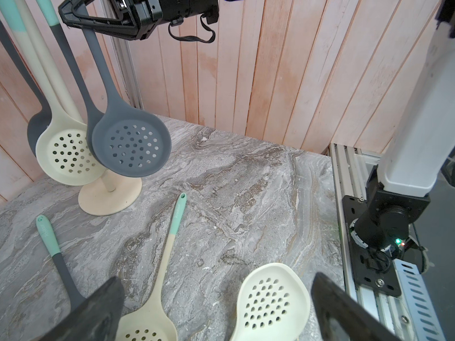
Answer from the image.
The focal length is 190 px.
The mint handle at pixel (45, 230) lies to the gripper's left.
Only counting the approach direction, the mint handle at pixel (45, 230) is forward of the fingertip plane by 22.0 centimetres.
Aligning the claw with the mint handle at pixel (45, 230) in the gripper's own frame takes 33.1 centimetres left and 16.8 centimetres down.
